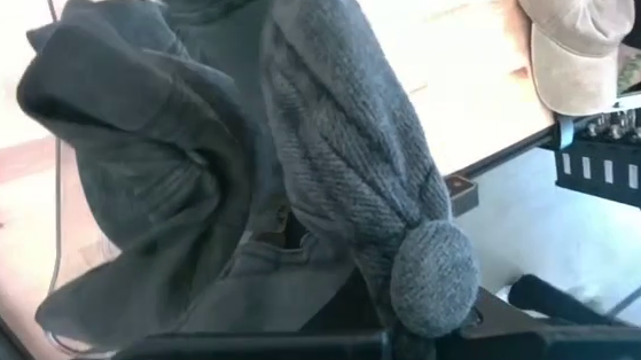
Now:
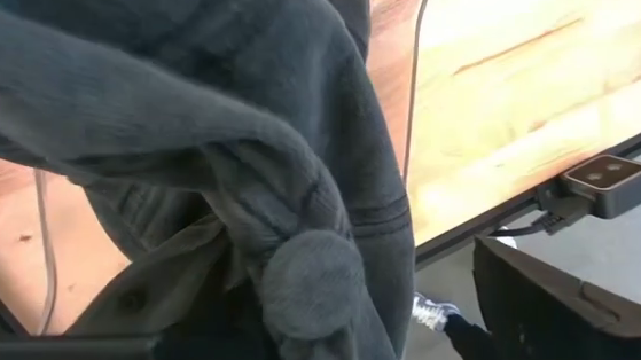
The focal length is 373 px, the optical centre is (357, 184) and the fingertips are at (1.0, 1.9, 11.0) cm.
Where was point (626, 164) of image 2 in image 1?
[465, 182]
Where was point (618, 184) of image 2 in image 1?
[458, 195]
